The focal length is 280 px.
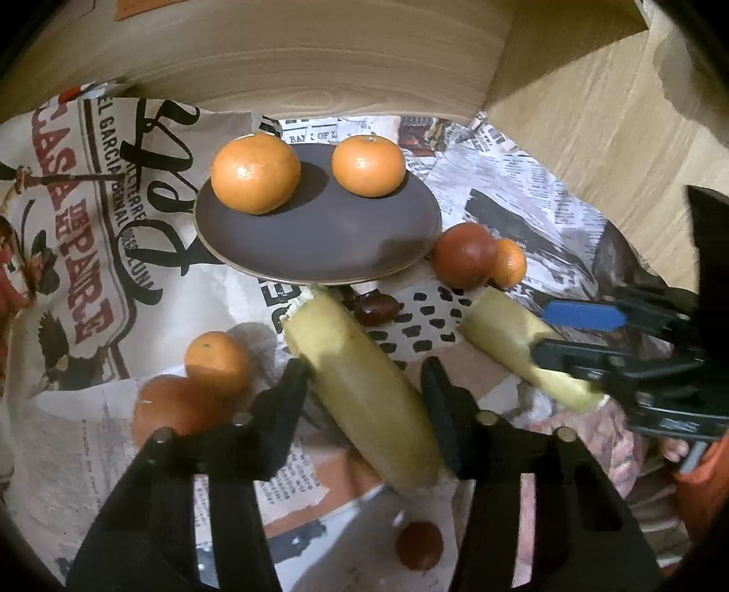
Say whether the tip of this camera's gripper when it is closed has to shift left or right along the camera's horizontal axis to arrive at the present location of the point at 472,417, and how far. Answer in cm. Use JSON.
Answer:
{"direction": "right", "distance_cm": 3.4}

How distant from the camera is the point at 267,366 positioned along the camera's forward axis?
13.9cm

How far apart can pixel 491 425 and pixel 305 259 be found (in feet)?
0.475

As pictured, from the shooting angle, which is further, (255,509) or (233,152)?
(233,152)

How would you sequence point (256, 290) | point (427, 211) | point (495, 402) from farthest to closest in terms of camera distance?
1. point (427, 211)
2. point (256, 290)
3. point (495, 402)

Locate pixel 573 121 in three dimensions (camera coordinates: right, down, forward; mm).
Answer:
(276, -227, 236)

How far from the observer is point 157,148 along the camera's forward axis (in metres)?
0.172

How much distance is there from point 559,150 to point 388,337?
35.5 centimetres

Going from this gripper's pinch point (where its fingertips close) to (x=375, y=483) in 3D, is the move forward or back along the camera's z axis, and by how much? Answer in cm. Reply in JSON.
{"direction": "back", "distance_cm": 2.1}

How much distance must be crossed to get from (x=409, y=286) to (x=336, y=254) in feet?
0.176

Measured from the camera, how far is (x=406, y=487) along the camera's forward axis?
0.093 m

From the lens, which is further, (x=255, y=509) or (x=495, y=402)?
(x=495, y=402)

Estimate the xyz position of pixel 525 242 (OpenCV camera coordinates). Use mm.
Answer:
(165, -52, 251)

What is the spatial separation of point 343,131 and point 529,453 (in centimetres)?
37.2

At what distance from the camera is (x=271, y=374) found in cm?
13.7

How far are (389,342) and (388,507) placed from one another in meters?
0.092

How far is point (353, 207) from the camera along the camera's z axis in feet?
0.734

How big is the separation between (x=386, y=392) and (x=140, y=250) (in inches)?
7.85

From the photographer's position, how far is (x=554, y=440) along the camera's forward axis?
0.197 ft

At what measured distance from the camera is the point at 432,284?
0.626 ft

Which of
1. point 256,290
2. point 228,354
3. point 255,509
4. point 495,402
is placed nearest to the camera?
point 255,509

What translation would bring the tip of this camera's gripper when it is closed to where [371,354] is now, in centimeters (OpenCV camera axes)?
(0.3, -0.9, -1.1)

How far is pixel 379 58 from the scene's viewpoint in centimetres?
25.7

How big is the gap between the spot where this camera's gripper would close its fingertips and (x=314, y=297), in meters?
0.042

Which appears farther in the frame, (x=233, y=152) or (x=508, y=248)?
(x=508, y=248)

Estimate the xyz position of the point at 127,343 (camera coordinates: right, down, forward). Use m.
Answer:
(-0.144, 0.030, 0.124)

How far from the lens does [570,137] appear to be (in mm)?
252
